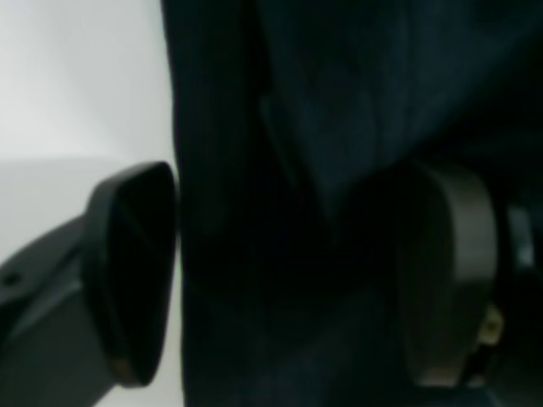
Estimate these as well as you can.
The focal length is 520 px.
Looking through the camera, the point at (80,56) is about 0.127 metres away.
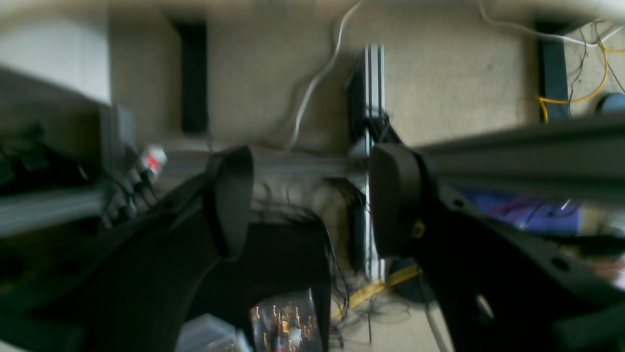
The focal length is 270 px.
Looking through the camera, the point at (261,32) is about 0.480 metres away.
